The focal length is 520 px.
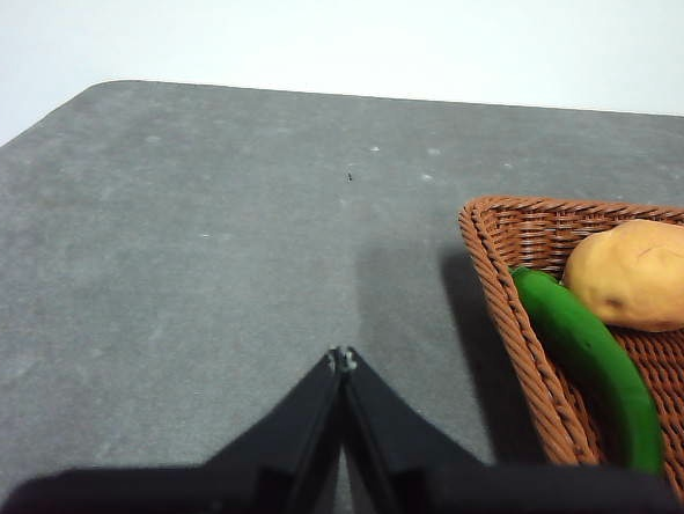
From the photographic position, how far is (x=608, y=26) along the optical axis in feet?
2.344

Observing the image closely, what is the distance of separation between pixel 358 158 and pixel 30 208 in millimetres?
311

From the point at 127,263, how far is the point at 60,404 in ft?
0.417

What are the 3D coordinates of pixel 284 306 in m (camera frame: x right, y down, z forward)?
(-0.038, 0.032, 0.344)

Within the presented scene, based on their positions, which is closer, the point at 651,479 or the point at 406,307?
the point at 651,479

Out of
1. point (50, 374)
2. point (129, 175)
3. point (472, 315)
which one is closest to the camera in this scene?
point (50, 374)

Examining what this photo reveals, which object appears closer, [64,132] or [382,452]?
[382,452]

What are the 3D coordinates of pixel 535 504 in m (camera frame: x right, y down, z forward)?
(0.019, 0.024, 0.052)

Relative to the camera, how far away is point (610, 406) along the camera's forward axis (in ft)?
0.819

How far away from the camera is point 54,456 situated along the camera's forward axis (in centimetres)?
24.1

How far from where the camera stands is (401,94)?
0.756 metres

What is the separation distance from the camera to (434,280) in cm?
38.1

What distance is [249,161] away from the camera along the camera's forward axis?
538mm

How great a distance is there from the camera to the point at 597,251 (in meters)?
0.309

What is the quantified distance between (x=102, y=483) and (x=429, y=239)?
391 millimetres

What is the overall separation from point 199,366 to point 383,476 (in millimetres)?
234

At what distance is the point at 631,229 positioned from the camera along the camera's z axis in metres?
0.311

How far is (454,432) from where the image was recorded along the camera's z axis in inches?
10.56

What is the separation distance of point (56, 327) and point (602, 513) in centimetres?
32.6

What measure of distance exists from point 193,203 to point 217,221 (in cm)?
3.9

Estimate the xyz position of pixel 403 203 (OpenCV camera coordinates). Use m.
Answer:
(0.056, -0.050, 0.483)

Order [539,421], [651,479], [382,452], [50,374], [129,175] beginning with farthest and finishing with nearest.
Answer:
[129,175] → [50,374] → [539,421] → [382,452] → [651,479]

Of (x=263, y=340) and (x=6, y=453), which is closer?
(x=6, y=453)
